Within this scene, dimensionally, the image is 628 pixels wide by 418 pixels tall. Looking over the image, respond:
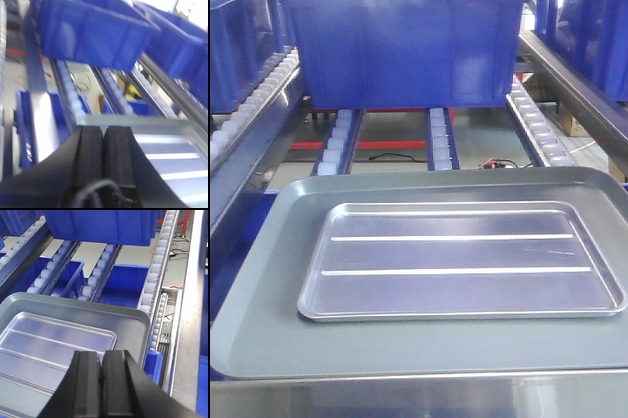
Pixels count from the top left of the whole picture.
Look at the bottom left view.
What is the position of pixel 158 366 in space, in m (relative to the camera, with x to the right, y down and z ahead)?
(0.188, 0.180, 0.749)

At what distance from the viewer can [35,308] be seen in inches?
18.37

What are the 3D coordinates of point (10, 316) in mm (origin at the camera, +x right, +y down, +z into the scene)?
(-202, 6, 459)

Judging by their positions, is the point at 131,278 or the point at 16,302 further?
the point at 131,278

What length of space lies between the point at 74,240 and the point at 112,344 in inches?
16.02

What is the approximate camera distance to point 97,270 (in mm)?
550

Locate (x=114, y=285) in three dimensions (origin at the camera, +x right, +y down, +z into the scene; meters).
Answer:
(0.058, -0.155, 1.159)

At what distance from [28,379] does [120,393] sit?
12.23 inches

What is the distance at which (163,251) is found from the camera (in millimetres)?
556

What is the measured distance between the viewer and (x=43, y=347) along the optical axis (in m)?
0.40

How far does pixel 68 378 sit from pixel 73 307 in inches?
14.61

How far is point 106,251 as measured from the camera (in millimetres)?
602

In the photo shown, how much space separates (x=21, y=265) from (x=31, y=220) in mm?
235

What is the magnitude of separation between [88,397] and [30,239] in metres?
0.65

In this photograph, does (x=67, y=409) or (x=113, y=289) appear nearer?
(x=67, y=409)

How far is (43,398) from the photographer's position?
1.080ft

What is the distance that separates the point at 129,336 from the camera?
39.4cm

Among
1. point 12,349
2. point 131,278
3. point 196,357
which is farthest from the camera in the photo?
point 131,278

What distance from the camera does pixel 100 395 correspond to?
0.08 meters

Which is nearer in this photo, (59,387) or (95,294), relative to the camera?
(59,387)

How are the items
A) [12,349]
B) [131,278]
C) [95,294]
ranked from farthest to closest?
[131,278] → [95,294] → [12,349]

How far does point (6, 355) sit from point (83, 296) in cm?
20.6

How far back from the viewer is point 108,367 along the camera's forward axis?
0.10m
